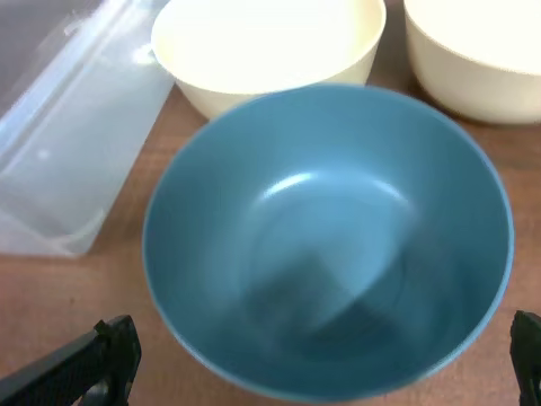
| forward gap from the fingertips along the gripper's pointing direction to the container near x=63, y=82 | 15.5 cm |
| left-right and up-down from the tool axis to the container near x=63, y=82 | 15.2 cm left and 4.6 cm up |
